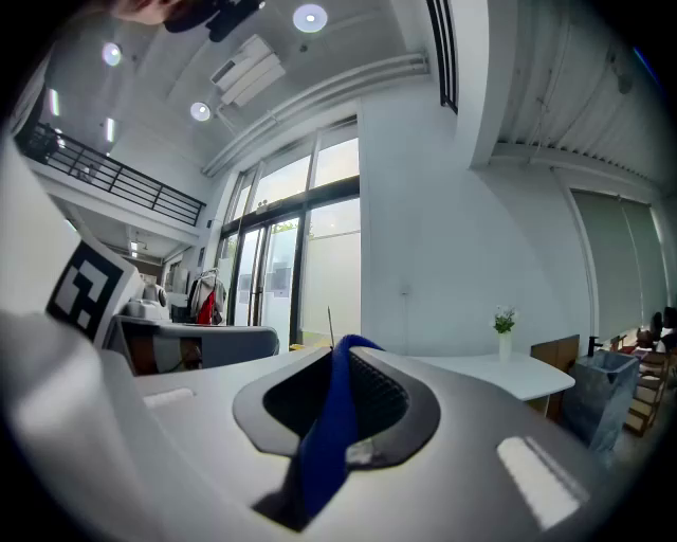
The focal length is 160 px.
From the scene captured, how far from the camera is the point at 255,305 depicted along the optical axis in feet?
7.365

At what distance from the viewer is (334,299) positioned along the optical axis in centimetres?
177.3

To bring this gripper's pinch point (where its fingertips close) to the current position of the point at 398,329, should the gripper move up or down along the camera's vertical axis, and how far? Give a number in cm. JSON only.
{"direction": "down", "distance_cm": 42.8}

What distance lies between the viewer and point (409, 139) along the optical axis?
4.692ft

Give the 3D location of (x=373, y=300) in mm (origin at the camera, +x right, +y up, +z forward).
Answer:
(270, -264, 1293)

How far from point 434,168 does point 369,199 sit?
0.708m

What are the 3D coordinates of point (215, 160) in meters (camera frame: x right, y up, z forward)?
(-3.490, 2.988, 3.248)

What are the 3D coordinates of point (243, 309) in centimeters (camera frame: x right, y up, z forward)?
(-162.3, -69.2, 238.5)

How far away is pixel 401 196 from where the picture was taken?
135.9 centimetres

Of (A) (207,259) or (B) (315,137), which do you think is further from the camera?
(A) (207,259)

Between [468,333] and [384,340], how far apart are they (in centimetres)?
63.8

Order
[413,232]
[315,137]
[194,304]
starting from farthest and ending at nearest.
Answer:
[315,137] > [194,304] > [413,232]

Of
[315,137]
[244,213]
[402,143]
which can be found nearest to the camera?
[402,143]

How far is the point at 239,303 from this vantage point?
2.477 m

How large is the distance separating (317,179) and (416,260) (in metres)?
2.037

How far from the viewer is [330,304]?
1780mm

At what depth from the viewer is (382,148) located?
1.551 meters

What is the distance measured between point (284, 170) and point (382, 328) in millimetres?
3288

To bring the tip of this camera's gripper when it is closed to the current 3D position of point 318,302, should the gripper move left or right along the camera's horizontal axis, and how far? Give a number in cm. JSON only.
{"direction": "left", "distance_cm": 25.6}

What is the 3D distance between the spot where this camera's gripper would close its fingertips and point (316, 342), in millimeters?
1855

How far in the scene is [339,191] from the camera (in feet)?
6.398

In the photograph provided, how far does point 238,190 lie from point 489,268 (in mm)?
4963

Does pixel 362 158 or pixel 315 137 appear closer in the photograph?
pixel 362 158

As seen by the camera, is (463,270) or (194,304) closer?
(463,270)

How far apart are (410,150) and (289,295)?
2.237m

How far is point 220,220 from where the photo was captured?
323.0 cm

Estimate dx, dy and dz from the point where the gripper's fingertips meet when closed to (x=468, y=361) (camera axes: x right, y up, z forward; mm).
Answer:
(856, -573, 708)
